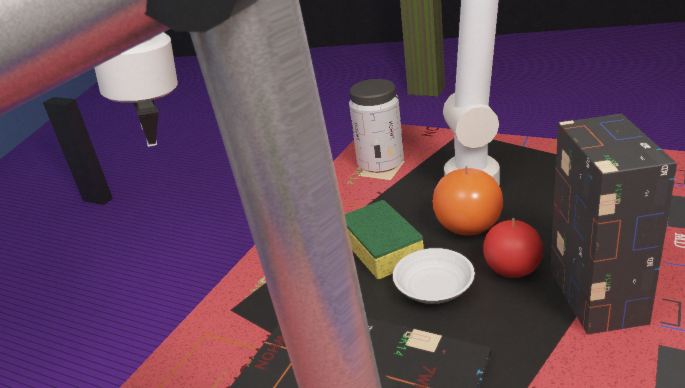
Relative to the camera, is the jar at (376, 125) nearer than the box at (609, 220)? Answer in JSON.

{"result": false}

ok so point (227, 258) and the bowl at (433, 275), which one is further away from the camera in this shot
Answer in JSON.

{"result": "point (227, 258)"}

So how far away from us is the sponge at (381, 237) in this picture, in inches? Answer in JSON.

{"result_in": 28}

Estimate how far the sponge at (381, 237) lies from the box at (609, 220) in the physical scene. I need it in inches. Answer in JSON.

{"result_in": 10}

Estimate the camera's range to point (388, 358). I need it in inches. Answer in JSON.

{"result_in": 23}

